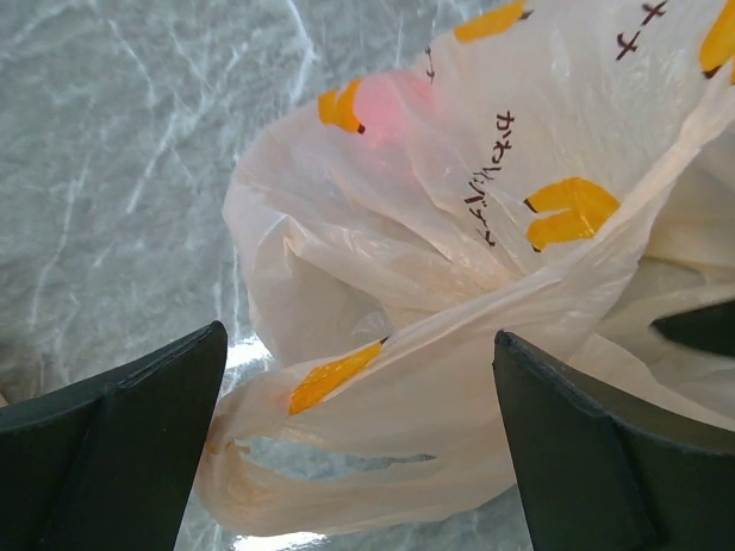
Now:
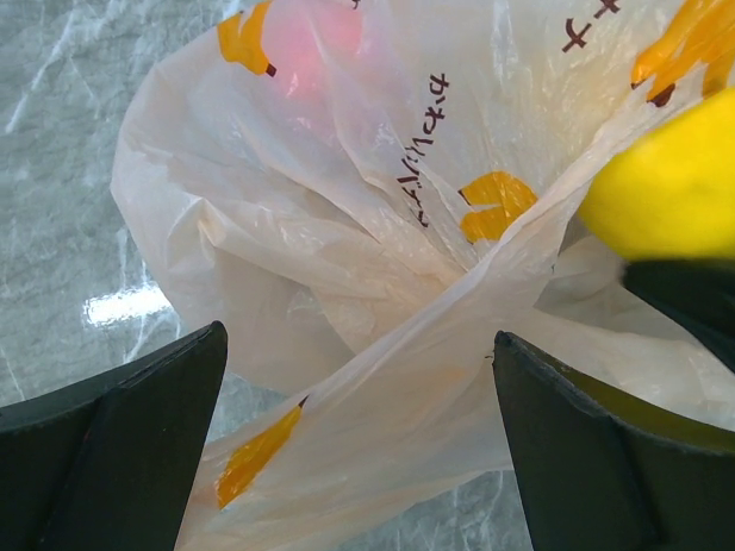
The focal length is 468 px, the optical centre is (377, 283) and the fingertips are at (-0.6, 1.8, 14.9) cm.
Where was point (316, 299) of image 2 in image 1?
[385, 317]
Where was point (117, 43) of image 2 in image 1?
[208, 132]
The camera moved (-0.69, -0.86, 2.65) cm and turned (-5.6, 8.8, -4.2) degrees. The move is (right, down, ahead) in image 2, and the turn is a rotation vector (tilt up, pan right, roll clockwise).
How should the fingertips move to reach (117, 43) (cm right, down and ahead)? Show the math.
In image 1: (208, 132)
Lens distortion: small, but the shift is too small to rely on once the turn is undone
Estimated depth ≈ 27.5 cm
Right of the camera ≈ -15.5 cm
Down from the camera ≈ -14.4 cm
From the fingertips = (right, down, depth) − fingertips = (-15.5, -14.4, 27.5) − (-0.6, 1.8, 14.9) = (-14.9, -16.2, 12.6) cm
Between the fingers? no
